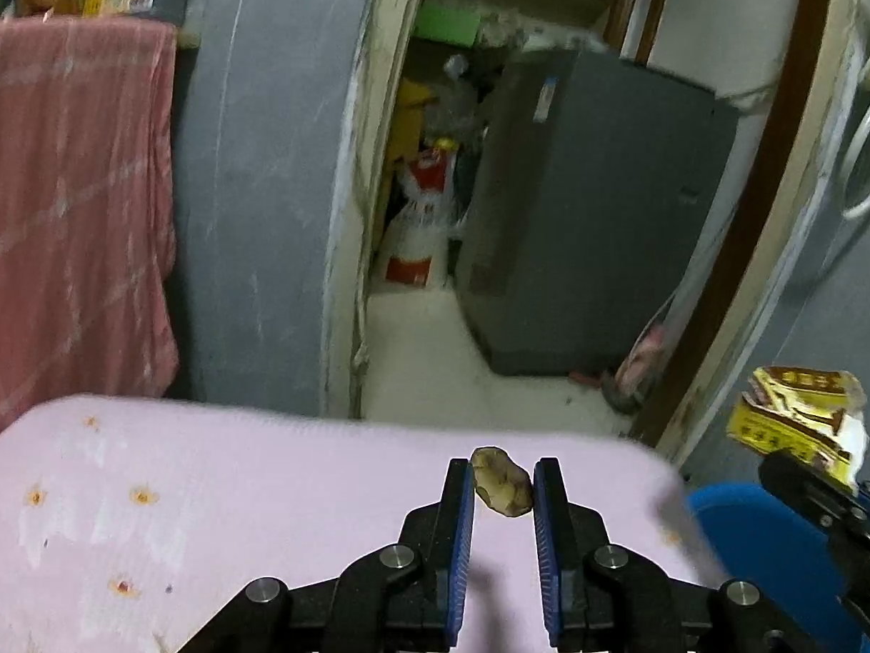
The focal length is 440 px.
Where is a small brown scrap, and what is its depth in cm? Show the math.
Position in the image: (501, 490)
Opposite edges: (483, 500), (517, 465)
Size in the image = sqrt((517 - 483)^2 + (500 - 465)^2) = 49 px
Physical size ≈ 1.4 cm
Depth = focal length * physical size / size in the image = 440 * 1.4 / 49 = 12.6 cm
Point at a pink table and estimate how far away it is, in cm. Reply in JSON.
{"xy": [211, 494], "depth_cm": 17.3}
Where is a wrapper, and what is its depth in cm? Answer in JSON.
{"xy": [800, 422], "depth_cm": 14.7}
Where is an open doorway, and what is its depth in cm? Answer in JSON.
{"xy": [511, 222], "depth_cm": 103.6}
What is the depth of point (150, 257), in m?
0.349
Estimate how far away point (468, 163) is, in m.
1.400
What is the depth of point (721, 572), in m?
0.202
